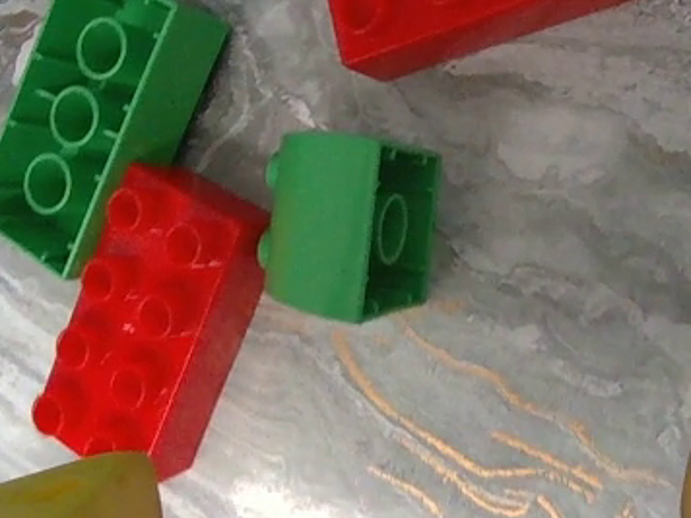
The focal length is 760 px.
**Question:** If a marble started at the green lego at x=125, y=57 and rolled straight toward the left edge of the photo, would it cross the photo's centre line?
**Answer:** no

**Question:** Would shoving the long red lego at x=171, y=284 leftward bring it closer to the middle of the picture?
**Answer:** no

